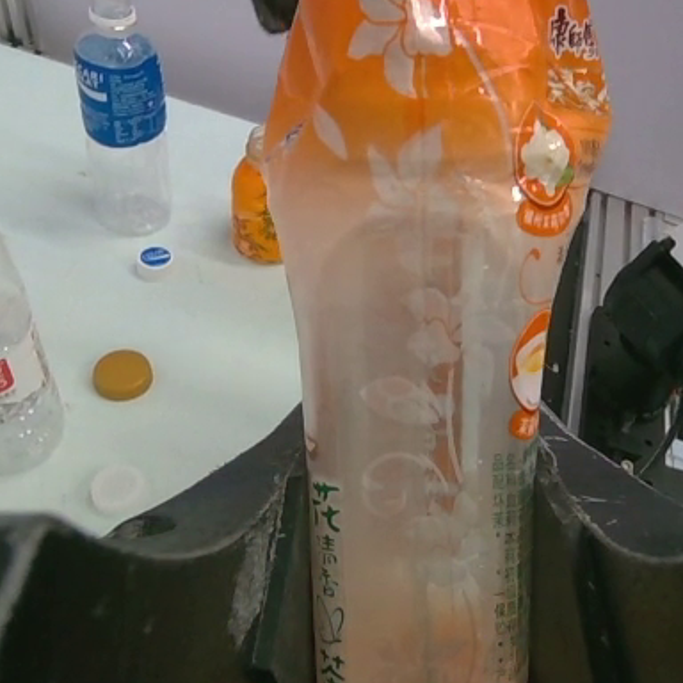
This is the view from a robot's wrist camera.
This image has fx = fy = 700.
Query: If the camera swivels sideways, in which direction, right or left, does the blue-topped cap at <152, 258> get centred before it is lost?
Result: Left.
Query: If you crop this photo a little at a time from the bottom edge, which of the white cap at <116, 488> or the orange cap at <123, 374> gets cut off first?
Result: The white cap.
